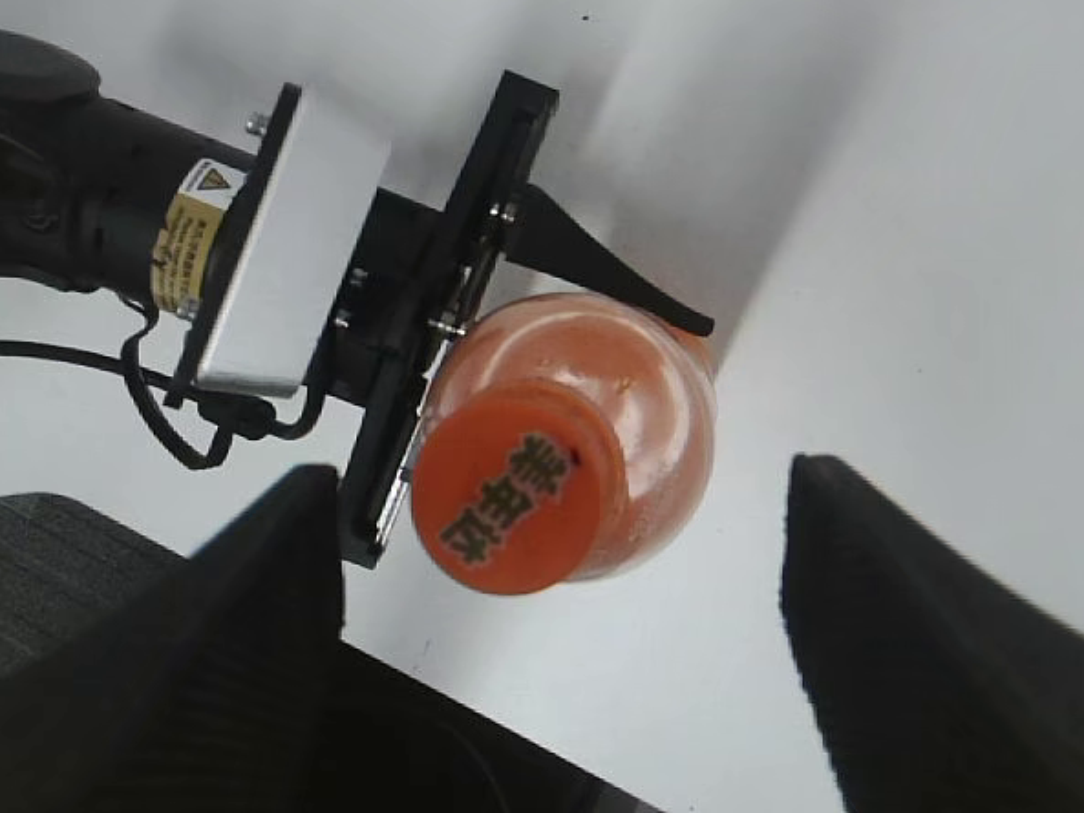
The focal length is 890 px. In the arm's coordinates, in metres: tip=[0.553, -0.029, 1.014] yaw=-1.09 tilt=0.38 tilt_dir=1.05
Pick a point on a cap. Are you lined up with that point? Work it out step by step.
Cap: at (518, 505)
Spot straight below the gripper: (571, 522)
Offset right in the picture ≈ -0.007 m
Offset up in the picture ≈ 0.002 m
Picture right, in the arm's axes = (cos(yaw), sin(yaw)) = (cos(-1.09), sin(-1.09)) = (0.462, -0.887)
Picture up, in the arm's axes = (-sin(yaw), cos(yaw)) = (0.887, 0.462)
Move = offset right × picture right + offset up × picture up = -0.007 × (0.462, -0.887) + 0.002 × (0.887, 0.462) = (-0.001, 0.007) m
Target = tip + move = (0.553, -0.029) + (-0.001, 0.007) = (0.552, -0.022) m
Length of the move = √((-0.001)² + 0.007²) = 0.007 m
Lined up (within 0.02 m)? 0.007 < 0.02, so yes
